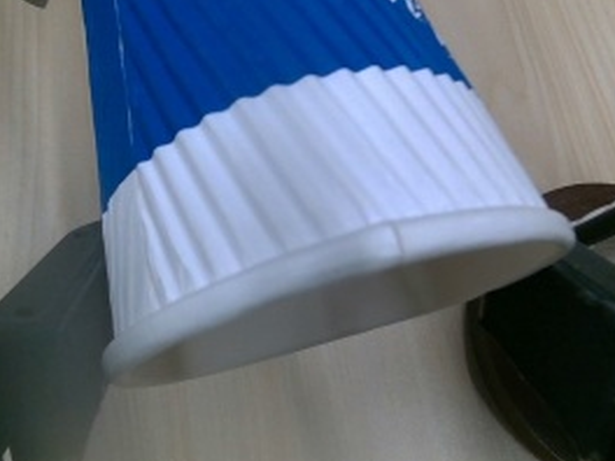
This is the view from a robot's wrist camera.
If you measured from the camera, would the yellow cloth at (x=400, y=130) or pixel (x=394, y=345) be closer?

not in the image

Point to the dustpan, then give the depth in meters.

not in this picture

